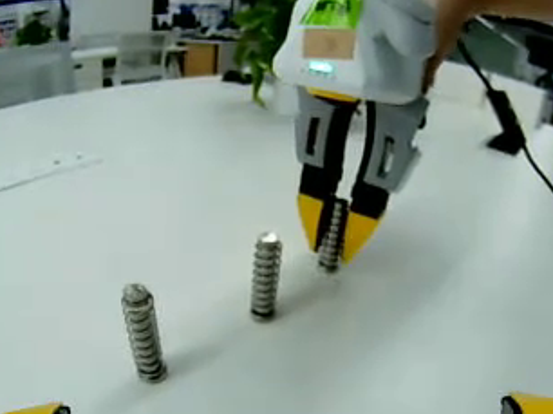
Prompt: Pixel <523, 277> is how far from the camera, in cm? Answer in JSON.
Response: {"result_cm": 30.2}

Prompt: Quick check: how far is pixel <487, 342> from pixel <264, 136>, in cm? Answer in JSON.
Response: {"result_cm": 46.9}

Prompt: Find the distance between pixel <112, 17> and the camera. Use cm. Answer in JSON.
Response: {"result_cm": 444.6}

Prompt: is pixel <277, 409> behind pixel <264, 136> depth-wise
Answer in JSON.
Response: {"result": false}

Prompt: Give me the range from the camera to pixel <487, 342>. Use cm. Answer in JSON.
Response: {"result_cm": 22.6}

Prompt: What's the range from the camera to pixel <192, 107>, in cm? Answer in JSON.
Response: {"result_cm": 78.6}

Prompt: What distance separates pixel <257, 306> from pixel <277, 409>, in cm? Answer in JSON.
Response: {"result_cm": 7.3}

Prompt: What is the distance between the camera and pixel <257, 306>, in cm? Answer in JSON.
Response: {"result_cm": 23.6}

